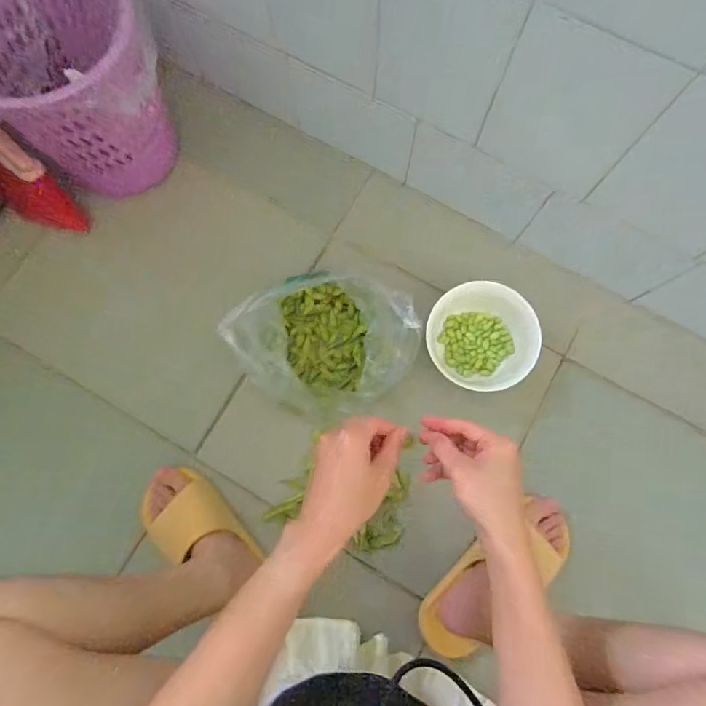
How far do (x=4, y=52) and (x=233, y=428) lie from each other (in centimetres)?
59.3

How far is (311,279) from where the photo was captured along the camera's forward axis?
1.995 feet

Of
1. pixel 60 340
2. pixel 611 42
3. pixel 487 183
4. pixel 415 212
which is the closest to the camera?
pixel 611 42

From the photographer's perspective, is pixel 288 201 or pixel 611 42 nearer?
pixel 611 42

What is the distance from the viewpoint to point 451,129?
0.637m

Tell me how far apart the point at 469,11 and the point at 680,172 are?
310mm

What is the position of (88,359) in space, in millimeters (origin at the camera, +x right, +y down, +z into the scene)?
(-472, 11, 816)

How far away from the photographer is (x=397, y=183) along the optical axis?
2.323 feet

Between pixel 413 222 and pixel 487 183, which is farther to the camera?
pixel 413 222

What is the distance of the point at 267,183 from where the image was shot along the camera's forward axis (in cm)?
75.9

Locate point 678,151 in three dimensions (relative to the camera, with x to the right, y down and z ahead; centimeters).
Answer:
(34.0, -21.1, 47.7)

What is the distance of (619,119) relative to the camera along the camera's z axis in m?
0.505

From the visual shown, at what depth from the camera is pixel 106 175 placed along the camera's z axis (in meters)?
0.678

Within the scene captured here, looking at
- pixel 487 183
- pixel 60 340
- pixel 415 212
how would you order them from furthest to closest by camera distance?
pixel 60 340 → pixel 415 212 → pixel 487 183

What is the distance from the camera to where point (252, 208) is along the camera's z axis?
2.572 feet

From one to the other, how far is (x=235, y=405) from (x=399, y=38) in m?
0.542

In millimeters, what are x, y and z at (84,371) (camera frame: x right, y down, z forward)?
(-480, 33, 817)

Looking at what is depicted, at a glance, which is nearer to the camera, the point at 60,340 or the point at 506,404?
the point at 506,404

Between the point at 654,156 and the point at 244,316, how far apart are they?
511 millimetres

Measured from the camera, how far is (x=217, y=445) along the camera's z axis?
0.652 meters

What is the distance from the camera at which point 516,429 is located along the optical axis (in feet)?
2.195

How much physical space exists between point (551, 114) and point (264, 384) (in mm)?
495

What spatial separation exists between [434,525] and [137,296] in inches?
25.09
